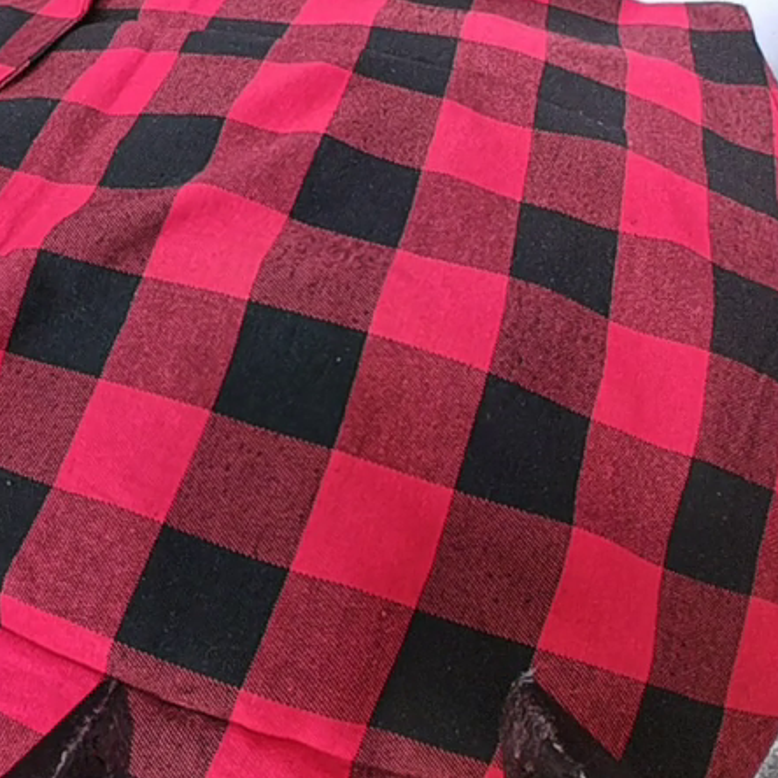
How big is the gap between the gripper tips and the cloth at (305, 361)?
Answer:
Roughly 119 mm
